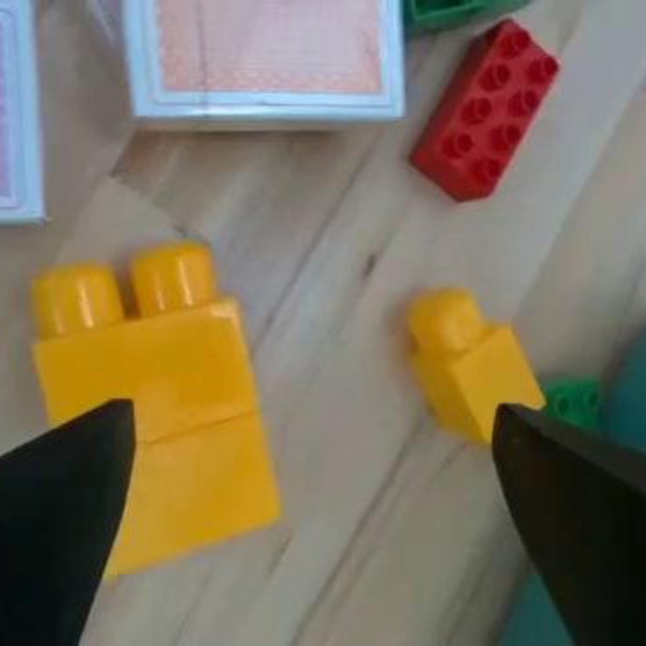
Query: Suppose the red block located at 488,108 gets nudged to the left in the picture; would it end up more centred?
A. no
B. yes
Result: B.
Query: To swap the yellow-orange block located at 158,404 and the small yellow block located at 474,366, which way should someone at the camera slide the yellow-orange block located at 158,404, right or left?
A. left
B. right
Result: B.
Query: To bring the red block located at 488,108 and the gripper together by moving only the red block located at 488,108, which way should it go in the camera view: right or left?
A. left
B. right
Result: A.
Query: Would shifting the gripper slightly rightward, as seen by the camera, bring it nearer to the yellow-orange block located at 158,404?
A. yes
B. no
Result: B.
